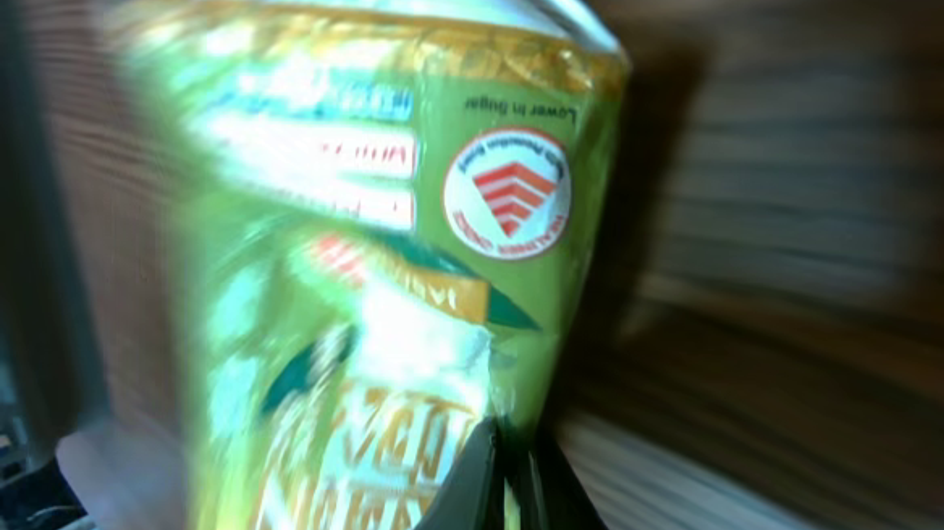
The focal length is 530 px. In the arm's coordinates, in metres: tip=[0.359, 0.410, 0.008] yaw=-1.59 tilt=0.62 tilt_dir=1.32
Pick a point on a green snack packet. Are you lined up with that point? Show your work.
Green snack packet: at (379, 109)
Spot straight below the gripper: (561, 409)
Gap right in the image ≈ -0.043 m
Gap up in the image ≈ 0.059 m
Image right, in the arm's axes = (cos(yaw), sin(yaw)) = (cos(-1.59), sin(-1.59)) = (-0.019, -1.000)
Image up, in the arm's axes = (-sin(yaw), cos(yaw)) = (1.000, -0.019)
Move = gap right × image right + gap up × image up = -0.043 × (-0.019, -1.000) + 0.059 × (1.000, -0.019) = (0.060, 0.042) m
Target = tip + move = (0.359, 0.410) + (0.060, 0.042) = (0.419, 0.452) m
Distance to move = √(0.060² + 0.042²) = 0.073 m
Lined up (within 0.02 m)? 0.073 ≥ 0.02, so no
